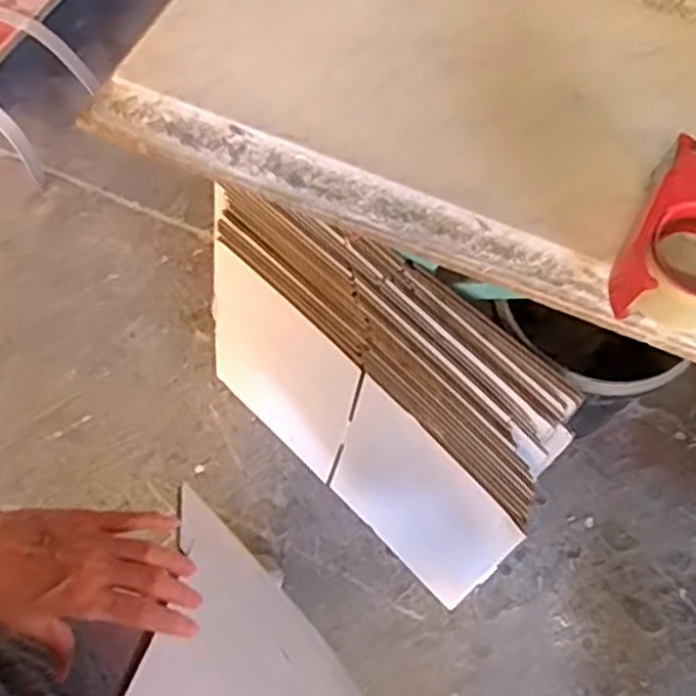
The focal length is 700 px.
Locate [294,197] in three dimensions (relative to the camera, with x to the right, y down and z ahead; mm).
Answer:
(-48, -136, 628)

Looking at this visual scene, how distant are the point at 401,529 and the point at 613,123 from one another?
806 millimetres

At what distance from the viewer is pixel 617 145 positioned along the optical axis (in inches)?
24.50

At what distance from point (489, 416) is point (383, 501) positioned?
36.2 centimetres

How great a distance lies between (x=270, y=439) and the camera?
1.360 metres

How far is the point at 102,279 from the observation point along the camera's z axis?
1.542 metres

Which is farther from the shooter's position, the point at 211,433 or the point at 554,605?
the point at 211,433

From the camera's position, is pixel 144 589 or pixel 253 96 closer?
pixel 144 589

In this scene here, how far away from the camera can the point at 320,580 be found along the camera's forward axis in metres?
1.234

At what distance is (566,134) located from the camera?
62.8 centimetres

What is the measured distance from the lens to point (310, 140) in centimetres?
62.8

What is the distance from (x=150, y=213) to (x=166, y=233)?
6.7 centimetres

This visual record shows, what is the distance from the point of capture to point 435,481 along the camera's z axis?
3.716 feet

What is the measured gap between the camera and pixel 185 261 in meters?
1.545

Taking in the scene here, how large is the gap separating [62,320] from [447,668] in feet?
3.374

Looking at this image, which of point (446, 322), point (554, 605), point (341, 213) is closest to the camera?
point (341, 213)

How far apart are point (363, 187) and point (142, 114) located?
233mm

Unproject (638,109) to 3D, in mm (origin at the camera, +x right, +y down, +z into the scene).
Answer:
(272, -224, 632)

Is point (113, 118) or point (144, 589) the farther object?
point (113, 118)

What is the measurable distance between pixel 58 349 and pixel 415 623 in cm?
89.7

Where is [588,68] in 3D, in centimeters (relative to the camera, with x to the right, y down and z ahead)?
(23.1, -27.0, 65.1)

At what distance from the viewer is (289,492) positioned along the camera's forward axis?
4.299ft

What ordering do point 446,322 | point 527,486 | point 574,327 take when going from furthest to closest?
point 574,327
point 446,322
point 527,486
